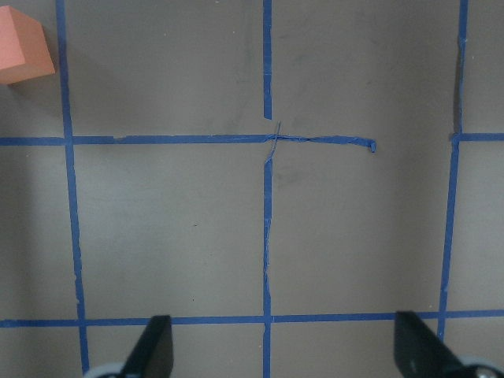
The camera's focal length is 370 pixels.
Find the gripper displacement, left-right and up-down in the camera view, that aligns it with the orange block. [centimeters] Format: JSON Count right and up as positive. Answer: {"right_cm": -25.3, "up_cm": 17.2}
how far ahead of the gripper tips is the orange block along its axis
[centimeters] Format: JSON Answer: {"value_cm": 23.6}
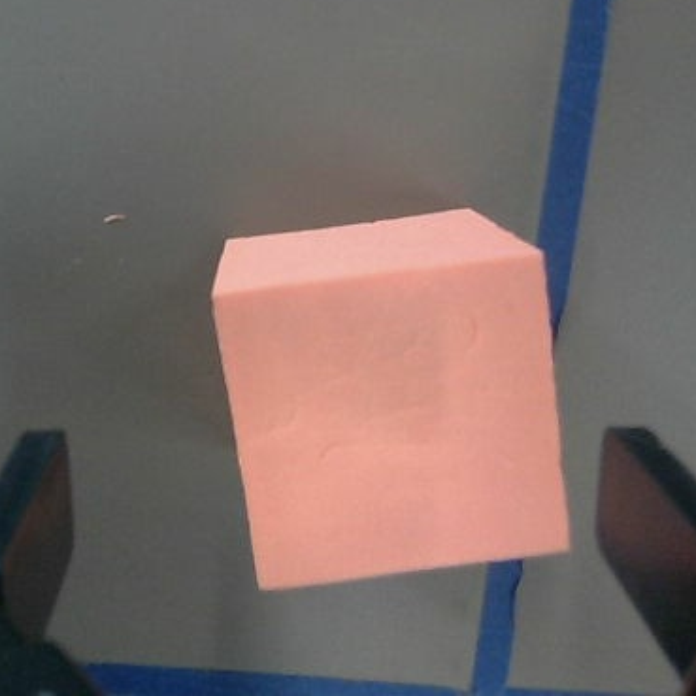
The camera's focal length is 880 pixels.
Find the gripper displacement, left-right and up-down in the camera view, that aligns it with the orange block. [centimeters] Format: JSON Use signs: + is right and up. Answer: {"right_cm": 0.5, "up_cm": 3.1}
